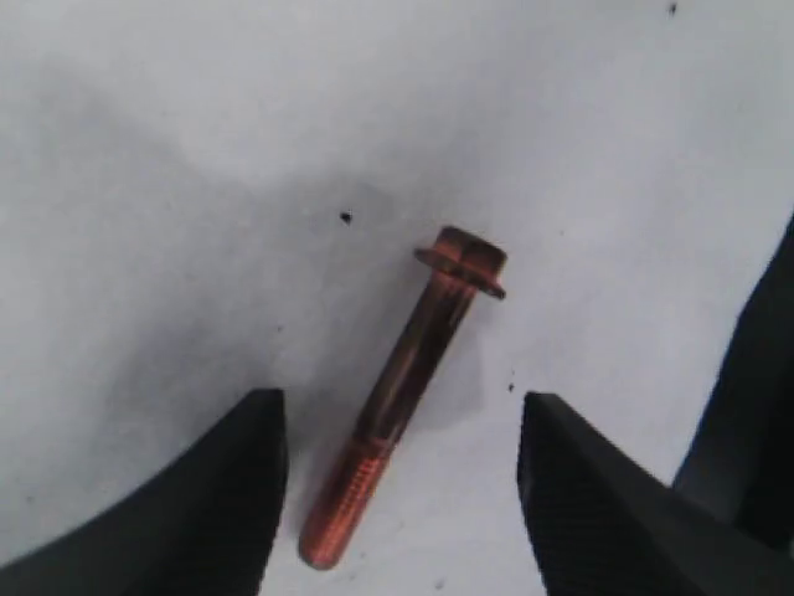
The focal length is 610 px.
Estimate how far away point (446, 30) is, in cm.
12.0
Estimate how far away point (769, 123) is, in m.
0.162
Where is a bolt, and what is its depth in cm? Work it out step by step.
Pixel: (410, 384)
Edge pixels: (300, 528), (481, 239)
Apparent size = sqrt((481 - 300)^2 + (528 - 239)^2) = 341 px
Actual size: about 6.9 cm
Distance from the camera = focal length * actual size / apparent size = 610 * 6.9 / 341 = 12.3 cm
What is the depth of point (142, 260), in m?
0.104
